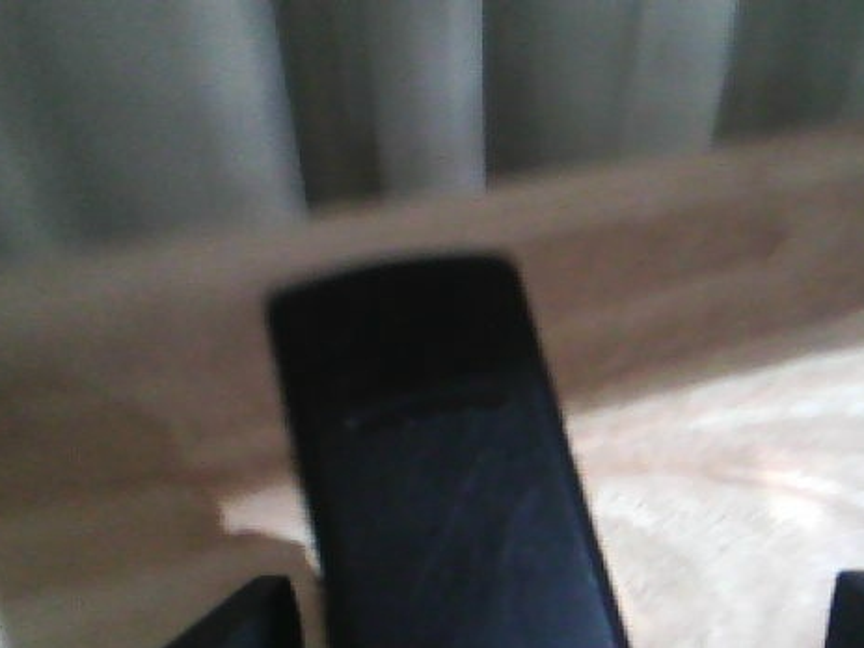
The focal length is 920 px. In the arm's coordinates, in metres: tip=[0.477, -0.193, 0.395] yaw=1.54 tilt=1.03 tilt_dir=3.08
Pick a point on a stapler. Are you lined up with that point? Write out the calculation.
Stapler: pixel (459, 561)
Spot straight below the gripper: (564, 645)
Offset right in the picture ≈ -0.015 m
Offset up in the picture ≈ 0.011 m
Picture right, in the arm's axes = (cos(yaw), sin(yaw)) = (cos(1.54), sin(1.54)) = (0.031, 1.000)
Picture up, in the arm's axes = (-sin(yaw), cos(yaw)) = (-1.000, 0.031)
Move = offset right × picture right + offset up × picture up = -0.015 × (0.031, 1.000) + 0.011 × (-1.000, 0.031) = (-0.011, -0.015) m
New position = tip + move = (0.477, -0.193) + (-0.011, -0.015) = (0.466, -0.208) m
Distance to move = √((-0.011)² + (-0.015)²) = 0.019 m
Lined up (within 0.02 m)? 0.019 < 0.02, so yes
